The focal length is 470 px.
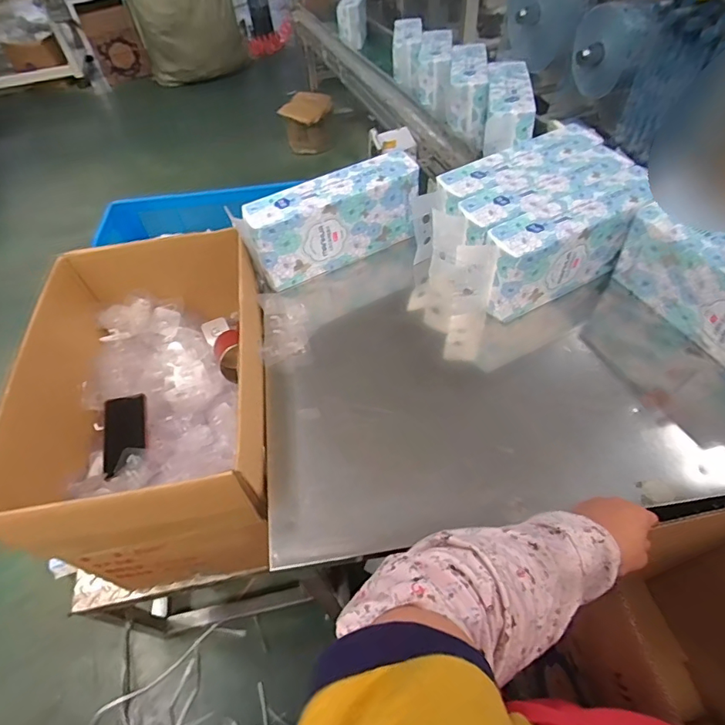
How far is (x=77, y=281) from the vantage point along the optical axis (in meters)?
0.945

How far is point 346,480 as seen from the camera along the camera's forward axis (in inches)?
28.45

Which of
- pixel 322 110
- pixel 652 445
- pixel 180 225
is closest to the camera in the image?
pixel 652 445

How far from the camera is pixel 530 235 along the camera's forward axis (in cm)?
76.1

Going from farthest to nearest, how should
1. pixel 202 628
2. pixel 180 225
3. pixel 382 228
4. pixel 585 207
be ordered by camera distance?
pixel 180 225
pixel 202 628
pixel 382 228
pixel 585 207

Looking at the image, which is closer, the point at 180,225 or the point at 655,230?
the point at 655,230

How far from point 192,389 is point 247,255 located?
0.991ft

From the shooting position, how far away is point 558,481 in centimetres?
66.4

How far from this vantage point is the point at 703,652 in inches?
26.98

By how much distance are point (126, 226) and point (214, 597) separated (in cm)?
134.8

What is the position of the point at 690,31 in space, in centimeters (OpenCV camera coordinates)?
(88.0, -88.8, 125.5)

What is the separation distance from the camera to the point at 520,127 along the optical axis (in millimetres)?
897

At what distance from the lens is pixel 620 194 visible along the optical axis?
0.793m

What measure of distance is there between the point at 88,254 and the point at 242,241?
33.5cm

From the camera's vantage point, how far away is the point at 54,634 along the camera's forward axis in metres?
1.297

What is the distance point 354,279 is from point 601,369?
519 mm

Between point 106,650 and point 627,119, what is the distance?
2.474 metres

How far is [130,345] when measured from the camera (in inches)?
40.42

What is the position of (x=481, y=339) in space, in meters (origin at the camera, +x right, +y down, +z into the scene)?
(0.239, -0.046, 0.939)

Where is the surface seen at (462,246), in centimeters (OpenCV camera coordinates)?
(18.2, -21.2, 85.5)

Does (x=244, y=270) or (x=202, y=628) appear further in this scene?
(x=202, y=628)

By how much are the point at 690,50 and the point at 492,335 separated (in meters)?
1.075

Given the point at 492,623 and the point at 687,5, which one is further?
the point at 687,5
